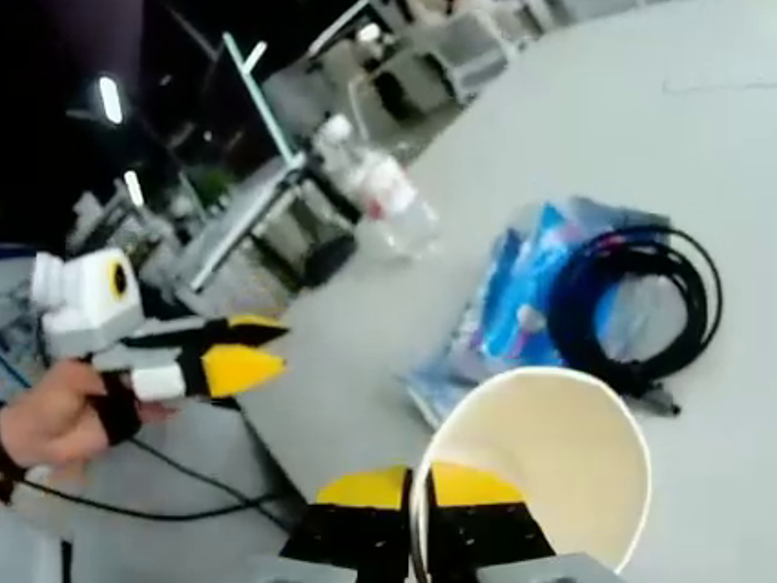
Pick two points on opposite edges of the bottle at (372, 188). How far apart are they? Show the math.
Real size ≈ 5.8 cm
Edges: (356, 202), (400, 167)
Size in pixels = sqrt((400 - 356)^2 + (202 - 167)^2) = 56 px
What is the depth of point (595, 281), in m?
0.230
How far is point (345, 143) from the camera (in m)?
0.360
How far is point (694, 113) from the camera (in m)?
0.297
